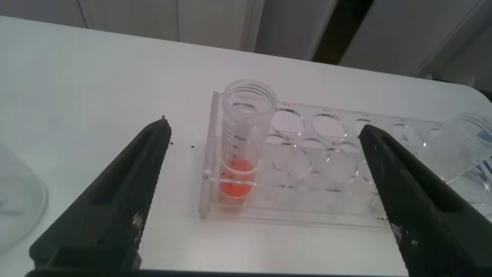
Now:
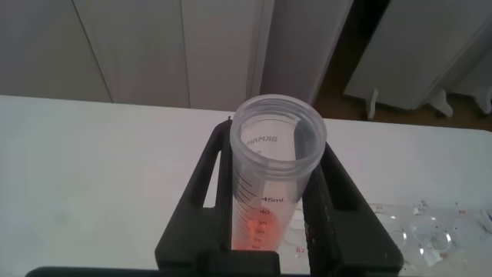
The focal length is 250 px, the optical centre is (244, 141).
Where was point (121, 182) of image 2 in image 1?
[113, 98]
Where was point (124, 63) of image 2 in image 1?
[113, 24]
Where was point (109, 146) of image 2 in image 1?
[101, 67]
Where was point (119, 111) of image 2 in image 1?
[112, 38]
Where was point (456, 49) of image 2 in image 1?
[443, 34]
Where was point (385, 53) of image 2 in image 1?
[376, 33]
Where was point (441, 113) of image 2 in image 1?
hidden
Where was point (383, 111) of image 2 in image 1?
hidden
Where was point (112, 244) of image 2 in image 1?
[104, 148]
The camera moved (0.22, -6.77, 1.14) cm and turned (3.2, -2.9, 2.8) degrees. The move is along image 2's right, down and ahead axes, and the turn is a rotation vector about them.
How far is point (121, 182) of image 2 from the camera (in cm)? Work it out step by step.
Same point in image 1: (113, 98)
Lens distortion: small
With the camera's turn undone = (113, 98) rotated by (-3.2, 2.9, -2.8) degrees = (128, 119)
Shift in y = 119 - 182 = -63 px
Pixels from centre = 119 - 141 = -22 px
Depth = (focal length * move down - pixels from centre * move ahead) / shift = (250 * (-6.77) - (-22) * 1.14) / (-63) = (-1692.5 - (-25.08)) / (-63) = -1667.42 / (-63) = 26.5 cm
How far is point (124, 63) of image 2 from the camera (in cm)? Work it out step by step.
Same point in image 1: (113, 24)
Lens distortion: small
With the camera's turn undone = (113, 24) rotated by (-3.2, 2.9, -2.8) degrees = (127, 49)
Shift in y = 49 - 63 = -14 px
Pixels from centre = 49 - 141 = -92 px
Depth = (focal length * move down - pixels from centre * move ahead) / shift = (250 * (-6.77) - (-92) * 1.14) / (-14) = (-1692.5 - (-104.88)) / (-14) = -1587.62 / (-14) = 113.4 cm
